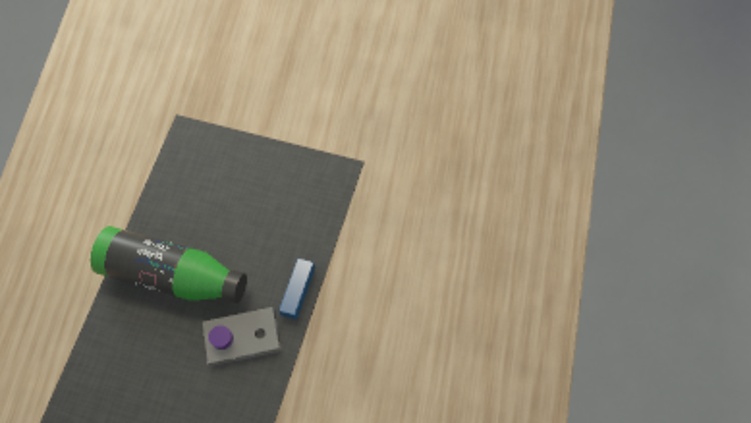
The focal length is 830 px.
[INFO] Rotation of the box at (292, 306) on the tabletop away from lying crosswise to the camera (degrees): 73°
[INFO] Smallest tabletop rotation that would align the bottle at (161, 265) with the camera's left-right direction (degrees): 18°
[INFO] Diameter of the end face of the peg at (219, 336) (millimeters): 21 mm
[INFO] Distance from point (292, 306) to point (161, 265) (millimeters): 129 mm
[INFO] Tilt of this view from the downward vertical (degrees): 25°
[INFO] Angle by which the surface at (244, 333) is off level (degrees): 2°
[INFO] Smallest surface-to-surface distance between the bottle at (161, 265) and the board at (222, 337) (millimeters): 11 mm
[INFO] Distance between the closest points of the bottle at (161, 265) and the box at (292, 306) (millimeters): 40 mm
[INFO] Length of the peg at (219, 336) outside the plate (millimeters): 11 mm
